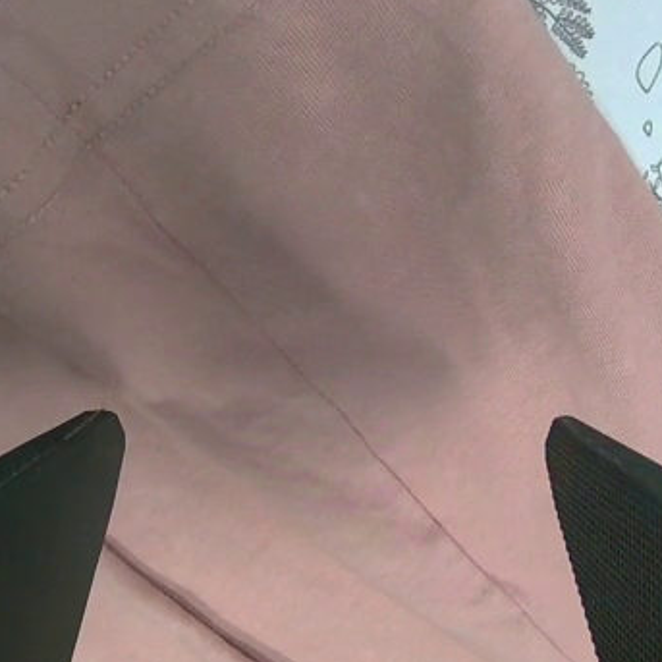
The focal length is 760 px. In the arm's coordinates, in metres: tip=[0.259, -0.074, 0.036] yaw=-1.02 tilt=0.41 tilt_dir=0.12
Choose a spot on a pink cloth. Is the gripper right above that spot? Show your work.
Pink cloth: at (253, 178)
Where the gripper would land: (308, 367)
Error right in the image ≈ -0.011 m
Error up in the image ≈ 0.044 m
Image right, in the arm's axes = (cos(yaw), sin(yaw)) = (cos(-1.02), sin(-1.02)) = (0.523, -0.852)
Image up, in the arm's axes = (-sin(yaw), cos(yaw)) = (0.852, 0.523)
Move = error right × image right + error up × image up = -0.011 × (0.523, -0.852) + 0.044 × (0.852, 0.523) = (0.032, 0.032) m
Goal = tip + move = (0.259, -0.074) + (0.032, 0.032) = (0.291, -0.042) m
Distance to move = √(0.032² + 0.032²) = 0.045 m
Lined up (within 0.02 m)? 0.045 ≥ 0.02, so no
